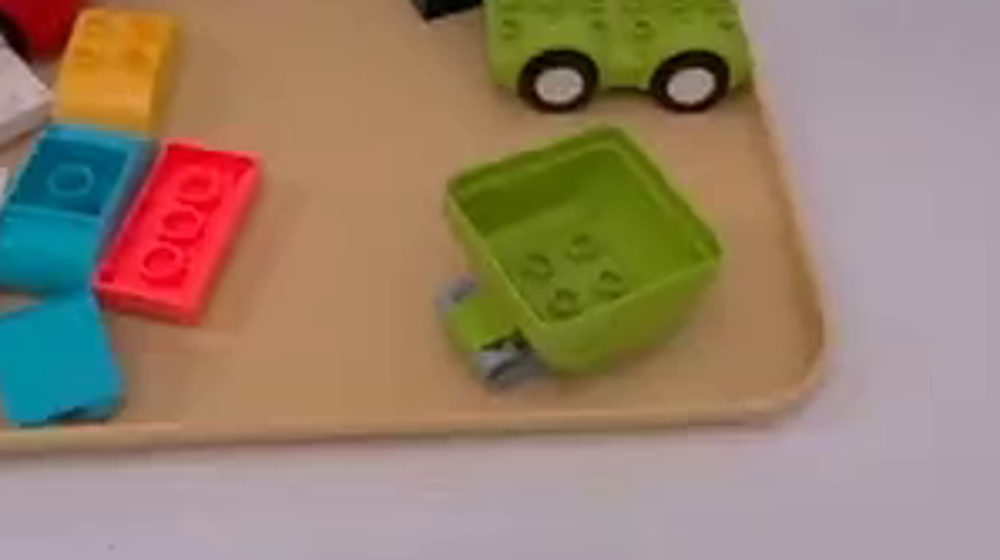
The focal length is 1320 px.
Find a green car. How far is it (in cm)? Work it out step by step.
Pixel: (659, 31)
Edges: (488, 30), (743, 30)
Size in the image = 743 - 488 = 255 px
Actual size ≈ 9.3 cm
Distance from the camera = focal length * actual size / size in the image = 1320 * 9.3 / 255 = 48.1 cm
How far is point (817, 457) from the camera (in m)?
0.40
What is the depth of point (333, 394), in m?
0.39
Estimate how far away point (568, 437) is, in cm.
39.4
